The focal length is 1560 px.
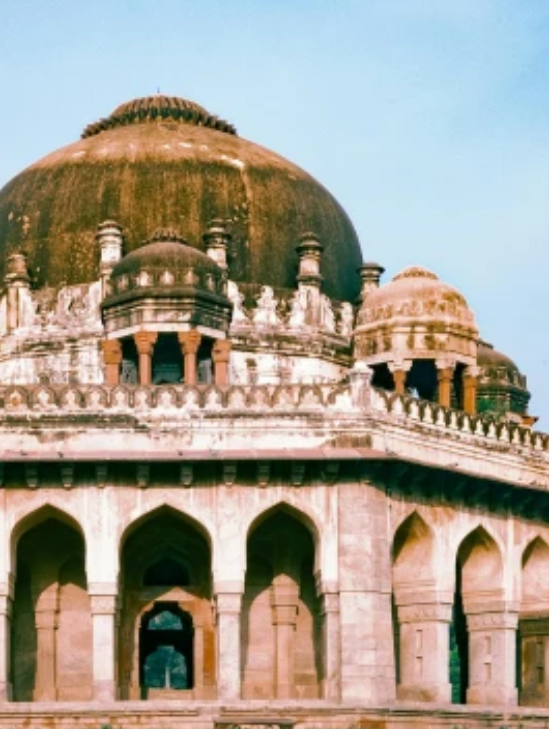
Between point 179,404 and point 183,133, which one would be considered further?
point 183,133

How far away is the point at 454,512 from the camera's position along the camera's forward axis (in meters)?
29.8

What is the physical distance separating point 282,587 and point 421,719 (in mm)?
4203

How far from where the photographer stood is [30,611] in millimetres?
29424

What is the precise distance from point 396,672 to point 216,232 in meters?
9.59

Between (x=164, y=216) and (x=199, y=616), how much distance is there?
8.57 metres

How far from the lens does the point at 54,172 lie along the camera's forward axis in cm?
3452

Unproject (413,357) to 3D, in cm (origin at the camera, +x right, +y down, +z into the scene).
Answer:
(271, -13, 3102)

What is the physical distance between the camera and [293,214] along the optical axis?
34.2 metres

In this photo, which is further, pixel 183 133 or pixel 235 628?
pixel 183 133

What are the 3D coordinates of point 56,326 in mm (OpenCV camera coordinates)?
(-4477, -795, 32068)

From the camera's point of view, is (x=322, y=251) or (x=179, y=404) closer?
(x=179, y=404)

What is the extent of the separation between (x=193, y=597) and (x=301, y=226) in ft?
29.1

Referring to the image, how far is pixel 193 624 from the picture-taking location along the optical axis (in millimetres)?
30171

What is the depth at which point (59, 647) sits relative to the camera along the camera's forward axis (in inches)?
1156

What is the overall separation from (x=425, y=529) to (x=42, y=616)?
24.3 ft

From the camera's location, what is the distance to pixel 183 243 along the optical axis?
102 feet

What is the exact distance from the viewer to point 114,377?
29374 millimetres

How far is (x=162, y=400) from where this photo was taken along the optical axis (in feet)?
90.3

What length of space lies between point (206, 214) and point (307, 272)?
8.08ft

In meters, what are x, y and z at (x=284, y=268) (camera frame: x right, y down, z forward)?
(0.21, -2.03, 33.40)
